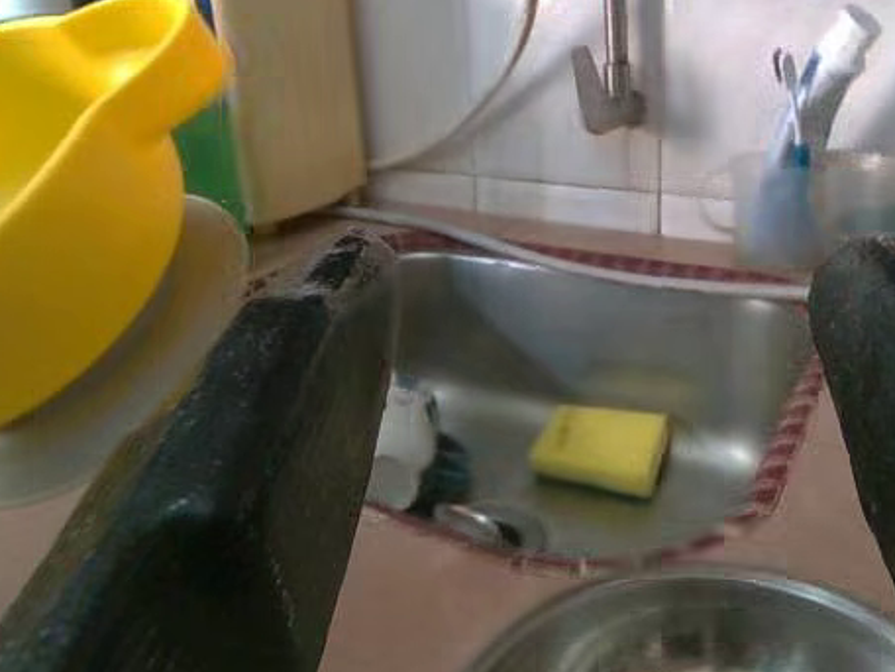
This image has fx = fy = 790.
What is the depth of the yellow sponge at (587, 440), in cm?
61.4
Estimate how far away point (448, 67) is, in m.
0.743
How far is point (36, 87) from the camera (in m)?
0.213
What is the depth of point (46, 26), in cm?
20.7
